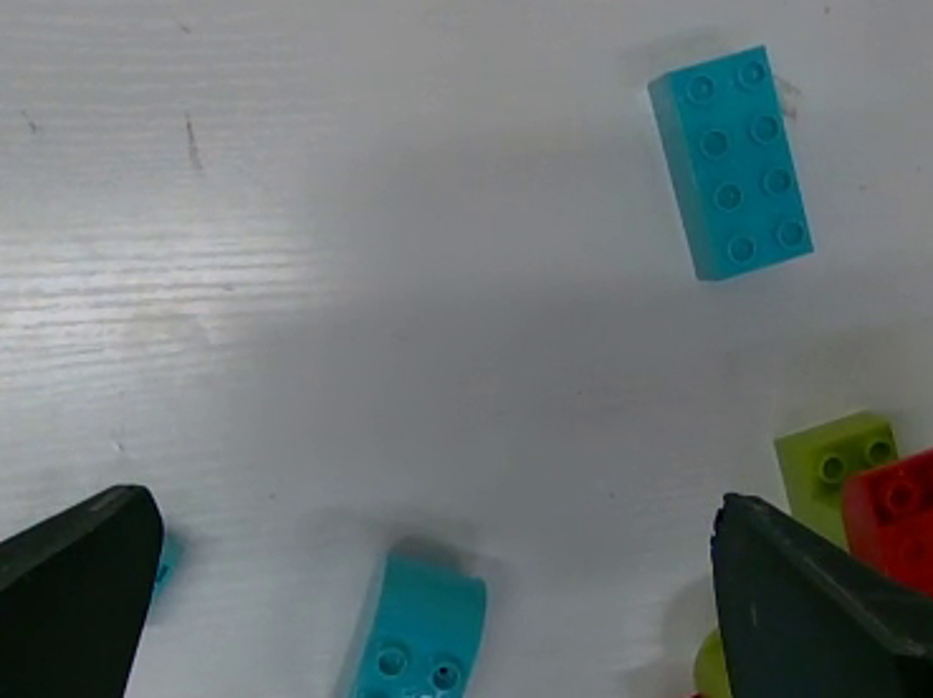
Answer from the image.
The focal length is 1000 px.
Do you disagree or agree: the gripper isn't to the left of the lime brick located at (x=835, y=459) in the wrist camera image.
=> disagree
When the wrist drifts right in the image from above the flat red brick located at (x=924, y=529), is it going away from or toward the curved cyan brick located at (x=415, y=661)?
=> away from
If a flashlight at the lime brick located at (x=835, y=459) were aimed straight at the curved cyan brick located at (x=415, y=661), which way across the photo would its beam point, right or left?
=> left
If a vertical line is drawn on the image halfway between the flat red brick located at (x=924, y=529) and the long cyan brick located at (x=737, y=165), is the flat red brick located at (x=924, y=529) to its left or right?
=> right
